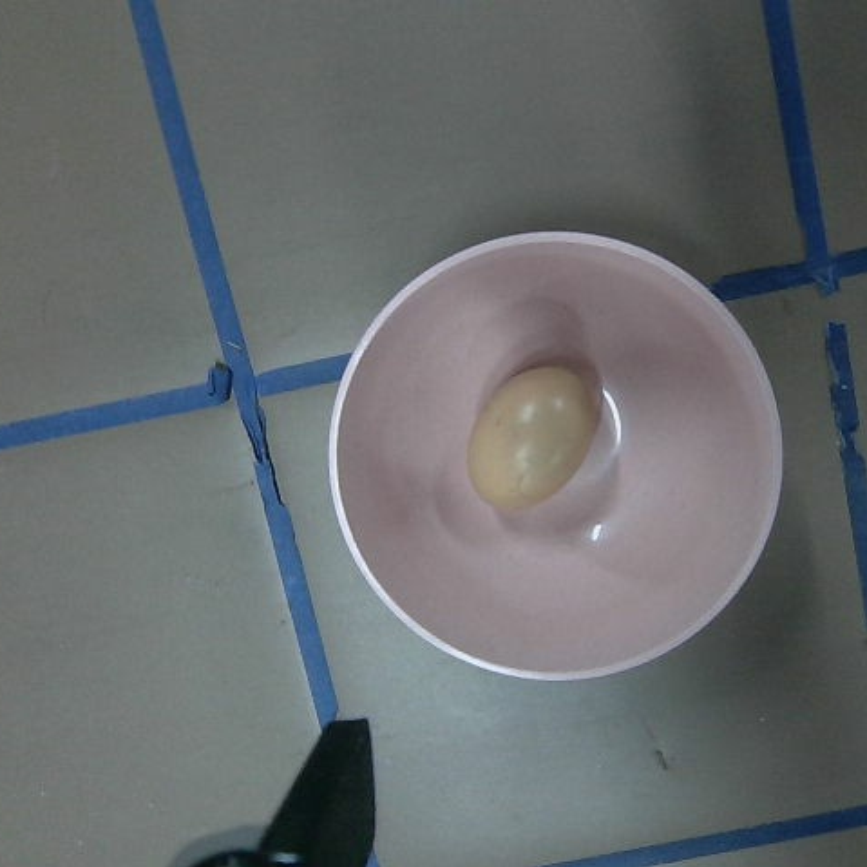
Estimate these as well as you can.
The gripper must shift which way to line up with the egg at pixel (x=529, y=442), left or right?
For alignment with the egg at pixel (x=529, y=442), the direction of travel is left.
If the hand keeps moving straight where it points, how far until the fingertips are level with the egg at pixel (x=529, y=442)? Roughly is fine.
The forward offset of the egg at pixel (x=529, y=442) from the gripper's fingertips along the tool axis is 15 centimetres.
